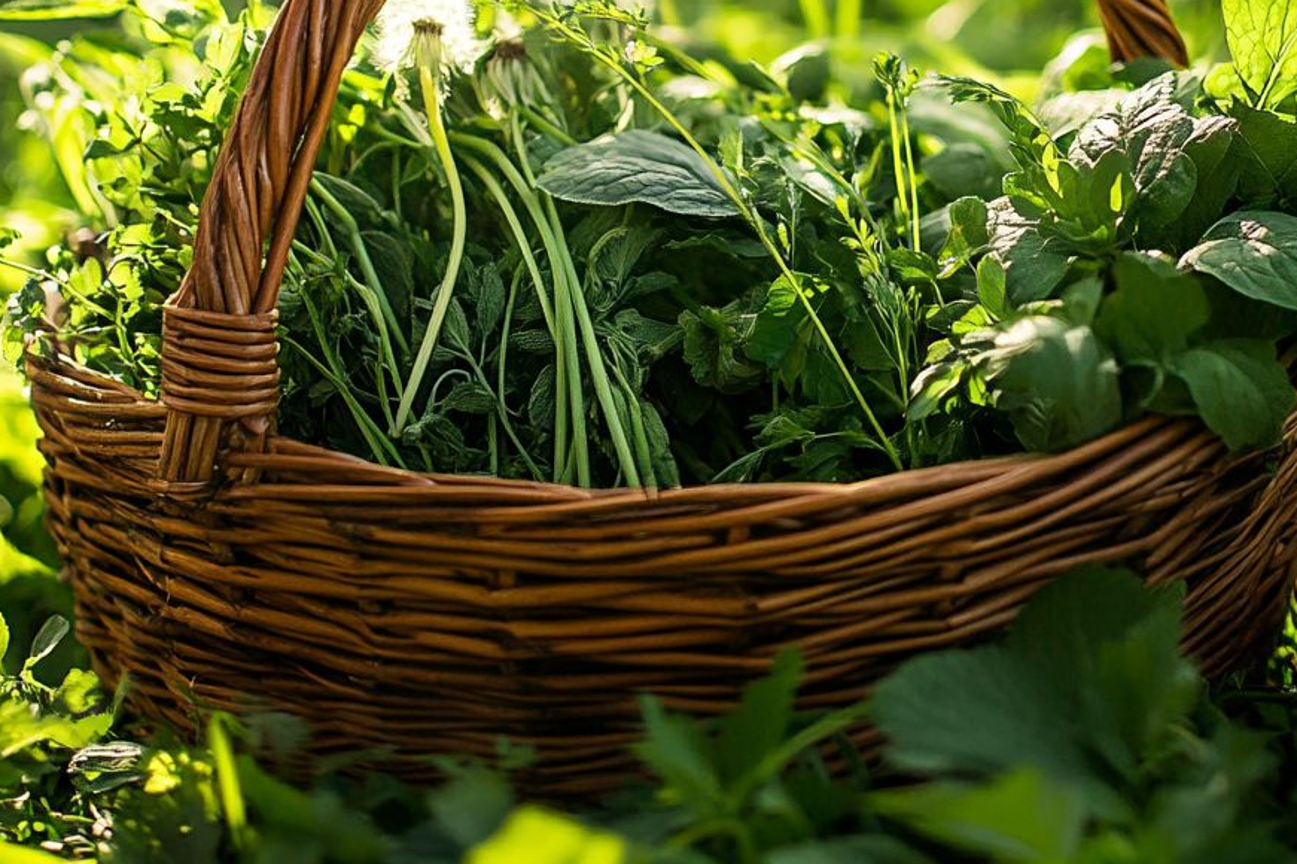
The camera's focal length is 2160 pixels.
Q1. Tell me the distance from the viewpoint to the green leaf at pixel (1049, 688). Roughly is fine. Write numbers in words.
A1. twenty-two inches

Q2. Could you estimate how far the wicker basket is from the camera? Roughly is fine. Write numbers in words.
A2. twenty-two inches

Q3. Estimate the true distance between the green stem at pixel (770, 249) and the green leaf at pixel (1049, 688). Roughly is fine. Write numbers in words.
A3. five inches

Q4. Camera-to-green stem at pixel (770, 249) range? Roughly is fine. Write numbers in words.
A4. twenty-three inches

